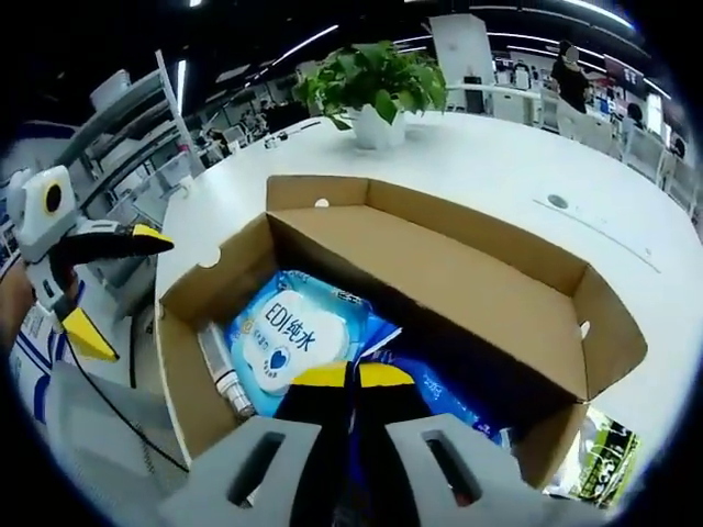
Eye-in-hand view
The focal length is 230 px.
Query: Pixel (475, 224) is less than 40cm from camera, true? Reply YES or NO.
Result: YES
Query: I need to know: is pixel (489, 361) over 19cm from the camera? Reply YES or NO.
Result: NO
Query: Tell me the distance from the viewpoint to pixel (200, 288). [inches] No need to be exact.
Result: 8in
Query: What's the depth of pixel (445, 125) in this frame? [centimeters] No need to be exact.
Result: 64cm
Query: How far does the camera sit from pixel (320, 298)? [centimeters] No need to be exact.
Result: 17cm
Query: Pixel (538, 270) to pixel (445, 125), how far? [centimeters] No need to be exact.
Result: 66cm
